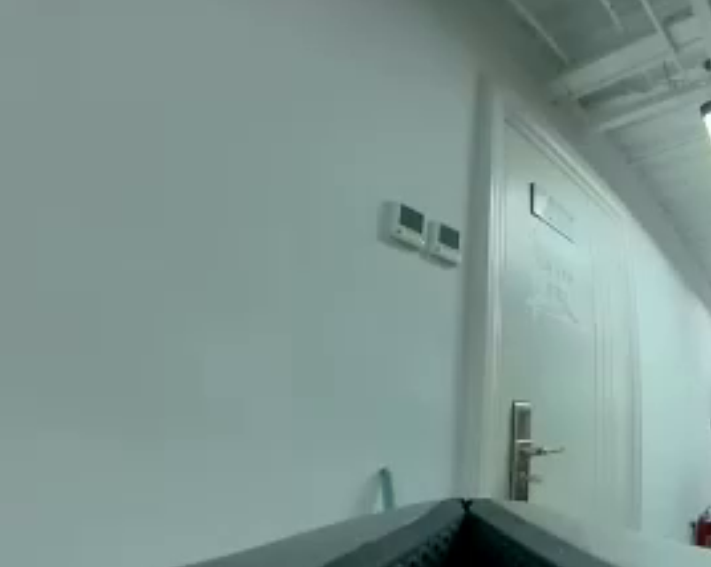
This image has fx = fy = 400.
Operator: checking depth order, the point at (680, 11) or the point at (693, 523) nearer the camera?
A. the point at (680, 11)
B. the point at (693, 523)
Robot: A.
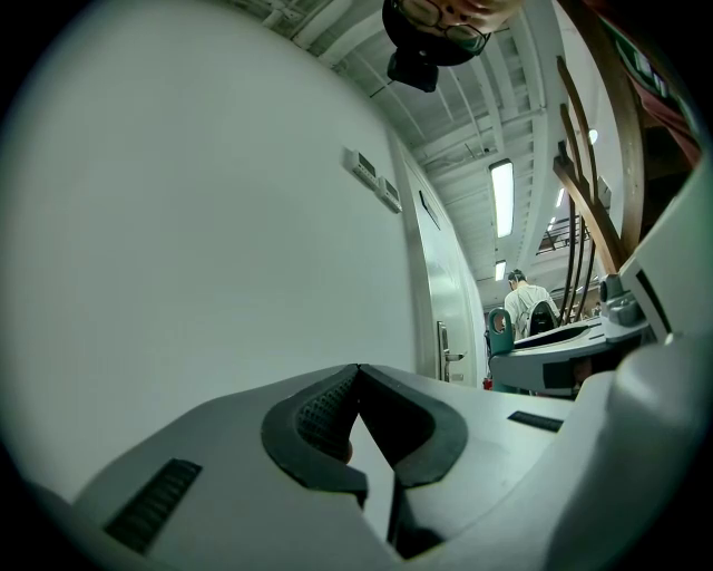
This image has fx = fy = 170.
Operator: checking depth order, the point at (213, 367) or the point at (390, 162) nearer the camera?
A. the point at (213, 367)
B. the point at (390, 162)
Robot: A.
